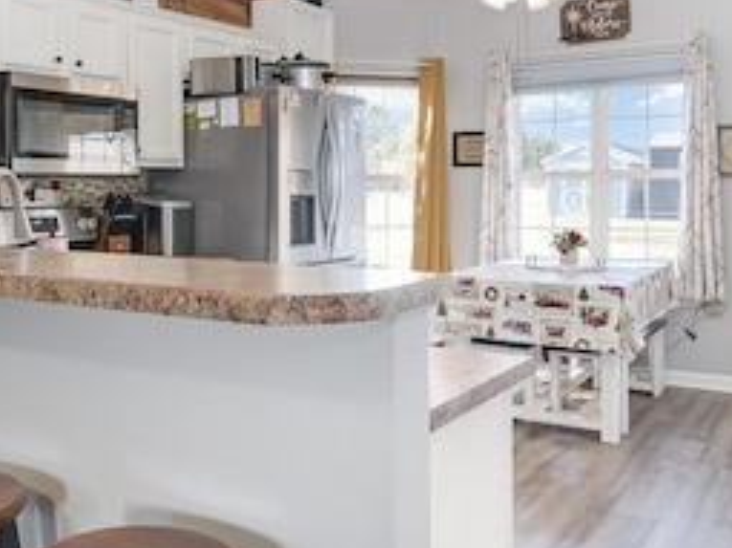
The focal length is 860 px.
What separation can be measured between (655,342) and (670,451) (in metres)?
1.23

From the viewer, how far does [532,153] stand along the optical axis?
627 centimetres

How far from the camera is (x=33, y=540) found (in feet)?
5.55

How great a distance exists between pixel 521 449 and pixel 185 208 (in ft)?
6.84

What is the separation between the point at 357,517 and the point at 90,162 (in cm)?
291

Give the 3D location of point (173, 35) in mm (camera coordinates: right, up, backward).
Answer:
(-1008, 1242, -4316)

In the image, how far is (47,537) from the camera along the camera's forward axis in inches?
65.6

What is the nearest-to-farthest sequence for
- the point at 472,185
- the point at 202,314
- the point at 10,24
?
the point at 202,314 < the point at 10,24 < the point at 472,185

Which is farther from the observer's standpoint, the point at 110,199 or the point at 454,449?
the point at 110,199

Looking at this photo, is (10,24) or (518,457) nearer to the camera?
(10,24)

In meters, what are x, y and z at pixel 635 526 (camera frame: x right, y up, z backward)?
(1.01, -0.95, -3.52)

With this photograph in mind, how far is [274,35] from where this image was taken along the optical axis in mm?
5154

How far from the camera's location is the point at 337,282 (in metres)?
1.26

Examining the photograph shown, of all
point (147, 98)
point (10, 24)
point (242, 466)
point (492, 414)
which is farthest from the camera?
point (147, 98)

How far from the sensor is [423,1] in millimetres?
6191

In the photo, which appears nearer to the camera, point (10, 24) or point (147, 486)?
point (147, 486)

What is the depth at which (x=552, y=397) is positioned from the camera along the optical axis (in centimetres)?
482

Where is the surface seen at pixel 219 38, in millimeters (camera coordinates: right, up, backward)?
(-819, 1304, -4615)

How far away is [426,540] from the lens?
1425 millimetres

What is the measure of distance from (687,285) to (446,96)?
204 centimetres

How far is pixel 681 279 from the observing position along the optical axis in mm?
5667

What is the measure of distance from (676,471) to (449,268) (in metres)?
2.47

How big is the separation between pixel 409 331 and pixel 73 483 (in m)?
0.76
